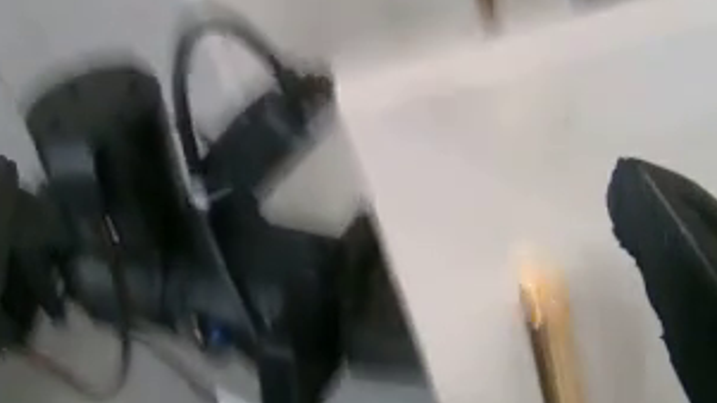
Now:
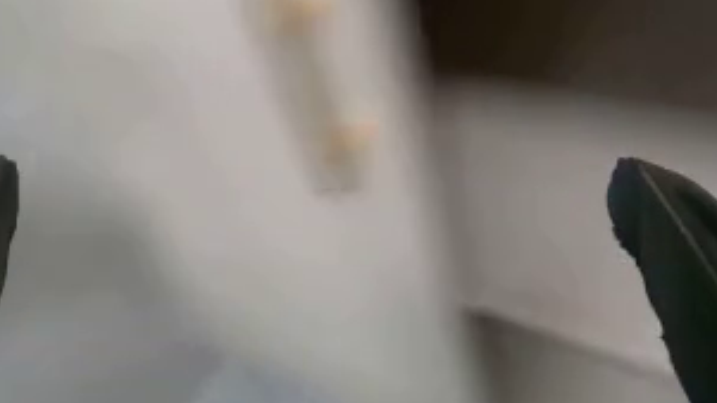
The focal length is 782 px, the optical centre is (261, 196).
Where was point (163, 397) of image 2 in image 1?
hidden
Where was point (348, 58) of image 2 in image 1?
out of view
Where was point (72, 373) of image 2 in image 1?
hidden
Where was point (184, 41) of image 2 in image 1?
out of view
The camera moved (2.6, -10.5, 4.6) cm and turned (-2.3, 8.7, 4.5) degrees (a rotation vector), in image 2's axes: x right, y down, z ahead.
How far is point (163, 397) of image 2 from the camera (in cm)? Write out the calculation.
Same point in image 1: hidden, so can't triangulate
Depth: about 100.8 cm
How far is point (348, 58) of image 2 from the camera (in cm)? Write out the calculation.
Same point in image 1: out of view, so can't triangulate
Depth: about 41.1 cm
